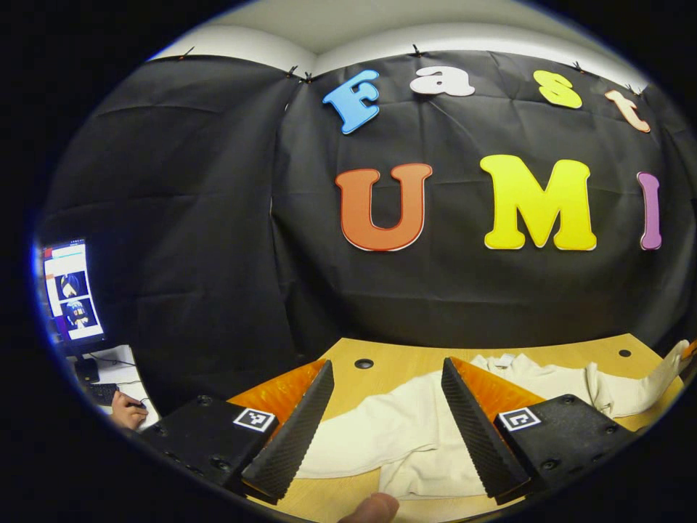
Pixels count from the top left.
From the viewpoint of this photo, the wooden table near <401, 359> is 23.6 in away.
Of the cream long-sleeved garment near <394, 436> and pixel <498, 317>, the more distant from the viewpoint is pixel <498, 317>.
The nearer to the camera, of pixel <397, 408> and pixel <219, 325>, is pixel <397, 408>.
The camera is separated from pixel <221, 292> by 28.8 in.
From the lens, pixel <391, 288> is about 27.1 in away.
